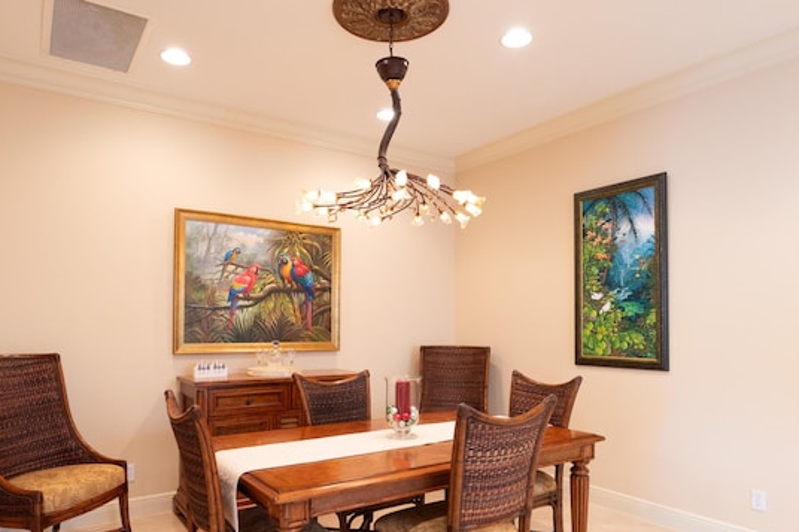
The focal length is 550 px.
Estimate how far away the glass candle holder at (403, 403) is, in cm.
273.0
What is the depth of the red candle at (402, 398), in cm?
273.0
